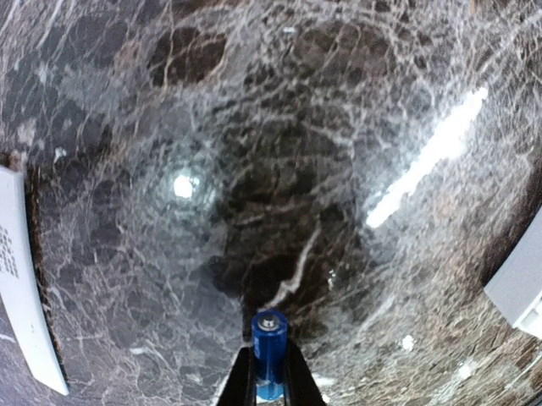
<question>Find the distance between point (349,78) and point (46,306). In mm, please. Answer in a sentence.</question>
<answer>From point (349,78) to point (46,306) it is 143 mm.</answer>
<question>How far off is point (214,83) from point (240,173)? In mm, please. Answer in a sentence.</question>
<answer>The segment joining point (240,173) and point (214,83) has a length of 23 mm.</answer>
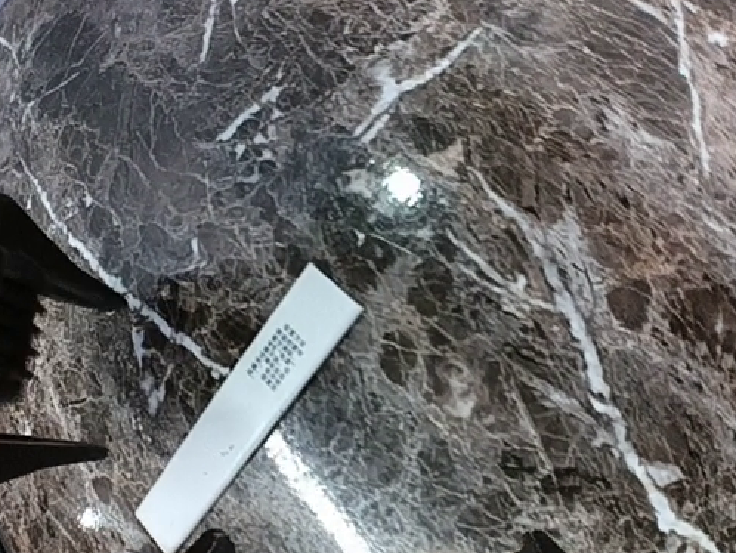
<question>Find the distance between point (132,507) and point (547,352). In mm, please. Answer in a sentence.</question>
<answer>From point (132,507) to point (547,352) it is 206 mm.</answer>
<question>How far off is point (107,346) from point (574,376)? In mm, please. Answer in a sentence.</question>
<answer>The segment joining point (574,376) and point (107,346) has a length of 218 mm.</answer>
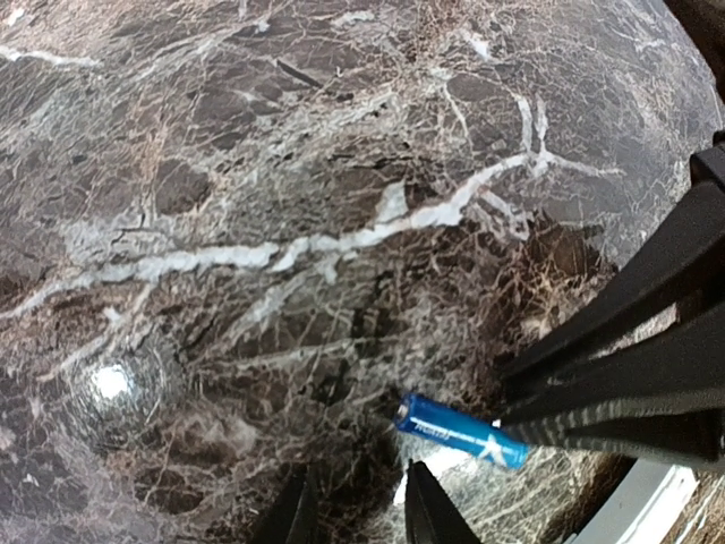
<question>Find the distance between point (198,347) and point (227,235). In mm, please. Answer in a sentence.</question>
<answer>From point (198,347) to point (227,235) it is 30 mm.</answer>
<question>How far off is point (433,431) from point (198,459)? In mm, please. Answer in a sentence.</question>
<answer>The segment joining point (198,459) and point (433,431) has a length of 63 mm.</answer>
